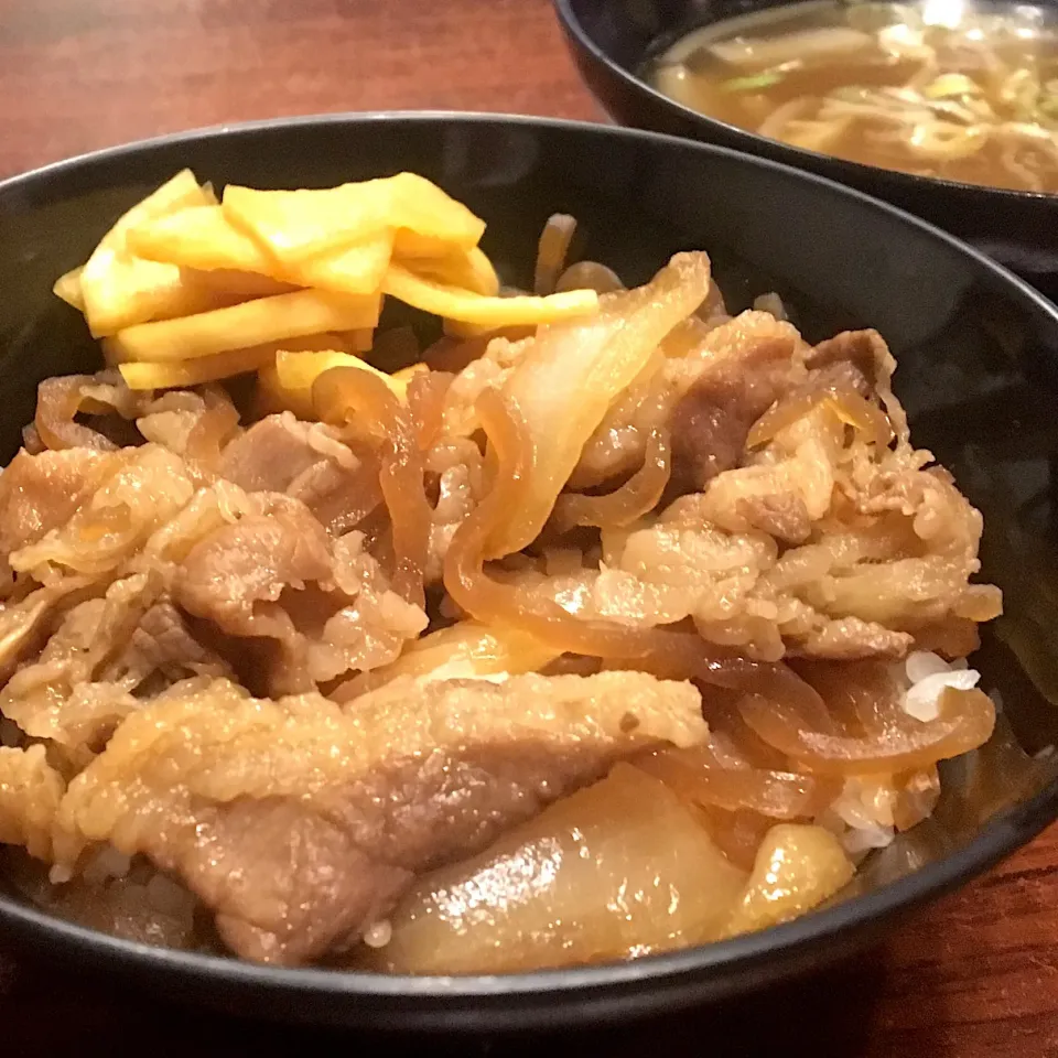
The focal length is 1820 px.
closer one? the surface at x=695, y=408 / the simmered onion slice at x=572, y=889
simmered onion slice at x=572, y=889
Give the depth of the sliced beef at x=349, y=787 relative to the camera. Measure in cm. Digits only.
19.8
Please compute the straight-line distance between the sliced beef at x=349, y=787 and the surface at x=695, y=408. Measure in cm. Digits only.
7.7
